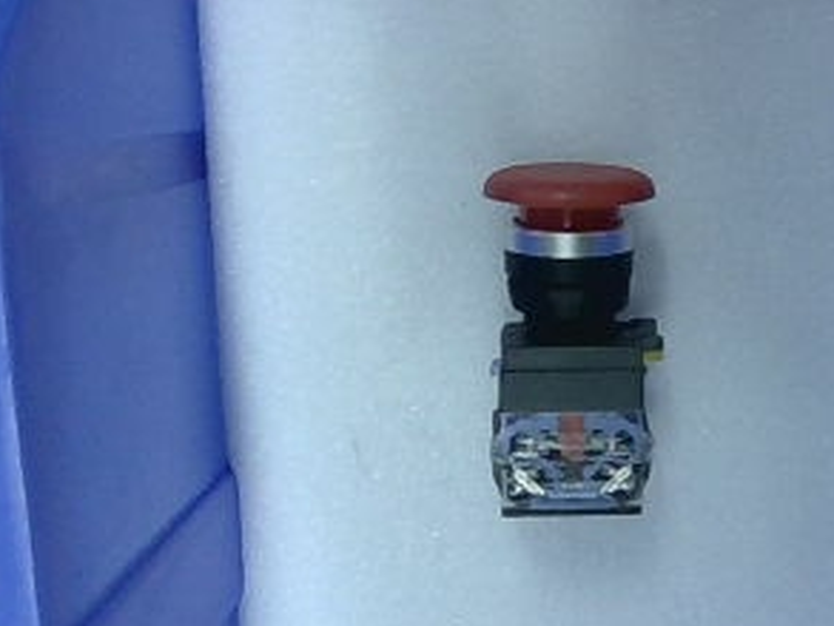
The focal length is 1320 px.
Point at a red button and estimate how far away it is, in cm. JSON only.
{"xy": [556, 194], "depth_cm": 28.4}
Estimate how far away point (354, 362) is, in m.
0.329
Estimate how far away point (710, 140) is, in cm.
32.1
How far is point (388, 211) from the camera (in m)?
0.323
